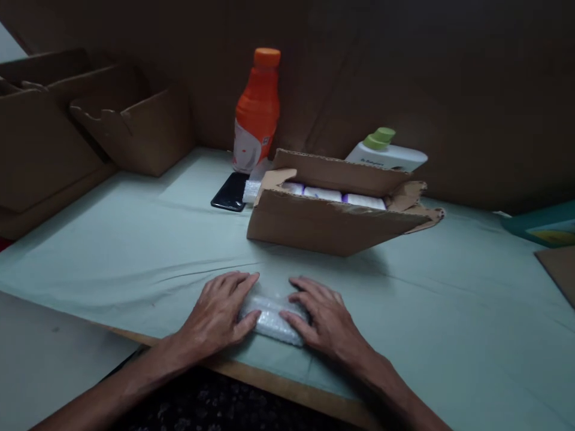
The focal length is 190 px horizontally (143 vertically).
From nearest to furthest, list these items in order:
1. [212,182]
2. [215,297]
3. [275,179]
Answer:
[215,297] < [275,179] < [212,182]

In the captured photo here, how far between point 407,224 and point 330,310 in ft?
0.585

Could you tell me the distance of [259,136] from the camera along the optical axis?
15.90 inches

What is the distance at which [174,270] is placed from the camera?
0.989ft

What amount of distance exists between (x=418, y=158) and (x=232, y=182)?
0.405 metres

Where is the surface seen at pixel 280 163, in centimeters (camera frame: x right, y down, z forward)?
(-1.4, -11.2, 31.4)

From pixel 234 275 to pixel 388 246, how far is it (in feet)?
1.167

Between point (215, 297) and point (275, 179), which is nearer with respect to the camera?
point (215, 297)

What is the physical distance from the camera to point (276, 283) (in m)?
0.336

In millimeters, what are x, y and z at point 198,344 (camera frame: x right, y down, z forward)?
(-104, 200, 201)

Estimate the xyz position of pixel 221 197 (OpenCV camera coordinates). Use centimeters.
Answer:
(-15.8, -5.9, 42.8)

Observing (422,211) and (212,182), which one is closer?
(422,211)

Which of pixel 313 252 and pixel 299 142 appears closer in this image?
pixel 313 252

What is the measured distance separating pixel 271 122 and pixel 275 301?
1.465 ft

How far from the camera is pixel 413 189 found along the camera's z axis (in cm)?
32.6

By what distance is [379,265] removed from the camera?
43.4cm

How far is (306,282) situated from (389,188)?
250 millimetres

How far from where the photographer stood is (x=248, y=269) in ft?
1.111

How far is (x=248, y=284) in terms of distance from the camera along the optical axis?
268 millimetres

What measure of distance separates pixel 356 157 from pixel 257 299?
16.80 inches

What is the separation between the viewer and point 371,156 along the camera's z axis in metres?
0.449

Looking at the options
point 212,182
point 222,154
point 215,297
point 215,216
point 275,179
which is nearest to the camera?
point 215,297

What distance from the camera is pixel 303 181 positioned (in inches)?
13.60
